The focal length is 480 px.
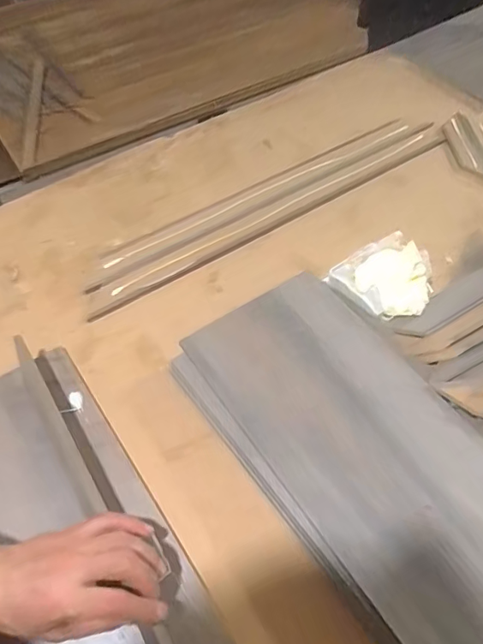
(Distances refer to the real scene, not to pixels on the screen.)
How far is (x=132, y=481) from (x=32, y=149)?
138.6 cm

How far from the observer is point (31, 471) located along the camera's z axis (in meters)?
0.502

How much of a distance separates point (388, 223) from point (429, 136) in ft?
0.737

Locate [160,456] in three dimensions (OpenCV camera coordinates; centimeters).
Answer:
(-8.8, 14.5, 51.8)

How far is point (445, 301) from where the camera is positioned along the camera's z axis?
62.0cm

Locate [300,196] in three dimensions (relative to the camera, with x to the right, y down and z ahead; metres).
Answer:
(0.090, -0.193, 0.734)

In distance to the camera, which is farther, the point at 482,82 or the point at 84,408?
the point at 482,82

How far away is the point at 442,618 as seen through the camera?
1.337ft

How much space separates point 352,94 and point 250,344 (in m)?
0.553

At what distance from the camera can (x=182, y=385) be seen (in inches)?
21.18

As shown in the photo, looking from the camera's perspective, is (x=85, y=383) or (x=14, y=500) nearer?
(x=14, y=500)

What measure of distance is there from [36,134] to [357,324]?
1404mm

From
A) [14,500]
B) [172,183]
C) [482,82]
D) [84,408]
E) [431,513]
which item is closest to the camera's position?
[431,513]

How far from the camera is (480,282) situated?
2.057 feet

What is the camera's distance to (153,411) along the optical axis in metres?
0.549

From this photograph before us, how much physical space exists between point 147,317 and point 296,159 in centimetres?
39.4

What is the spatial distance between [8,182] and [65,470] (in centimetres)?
137.8

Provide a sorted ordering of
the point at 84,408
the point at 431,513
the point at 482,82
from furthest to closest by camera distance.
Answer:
the point at 482,82 → the point at 84,408 → the point at 431,513

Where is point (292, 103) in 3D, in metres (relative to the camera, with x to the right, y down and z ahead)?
(0.090, -0.388, 0.846)

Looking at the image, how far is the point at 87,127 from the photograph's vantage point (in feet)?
5.309

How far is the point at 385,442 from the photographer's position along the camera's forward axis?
48.8cm

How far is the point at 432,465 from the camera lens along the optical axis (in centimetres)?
46.4

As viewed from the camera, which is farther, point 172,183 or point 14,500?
point 172,183
